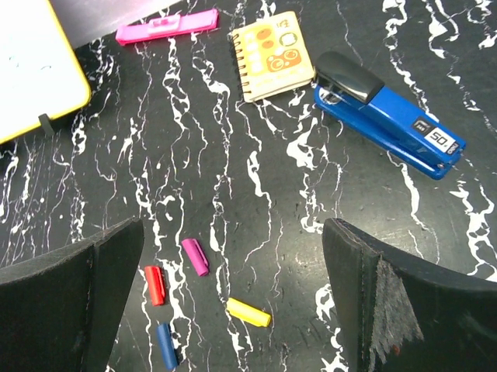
If the blue stapler were knocked straight sideways toward the closer of the photo's left and right edges, which edge would it head for, left or right?
Options: right | left

right

Suppose something hits the purple cap at (192, 247) on the side next to the notebook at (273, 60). Does the purple cap at (192, 247) move right or left in the image?
Options: right | left

left

Which side of the notebook is the midpoint between the notebook and the blue stapler, left or right?
Options: left | right

right

With x growing to the right, is centre_x minus the red cap at (152, 271)'s x greater than zero?
Options: no | yes

yes

Which way should the gripper move sideways to bump into the red cap at (152, 271), left or right, from the camera's view?
Options: right | left

left

